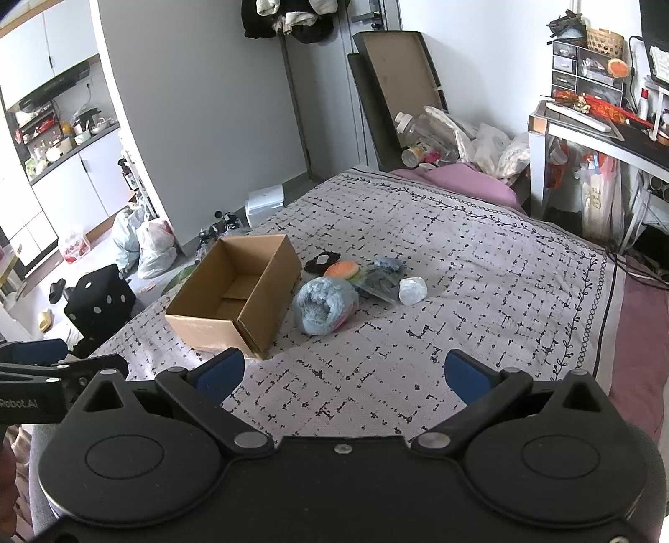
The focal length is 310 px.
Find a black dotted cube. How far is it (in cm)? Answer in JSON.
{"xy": [100, 307], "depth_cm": 102.5}
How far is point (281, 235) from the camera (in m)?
0.522
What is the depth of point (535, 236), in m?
0.530
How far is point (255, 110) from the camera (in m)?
1.461
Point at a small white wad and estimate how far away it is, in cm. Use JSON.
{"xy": [412, 290], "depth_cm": 46.3}
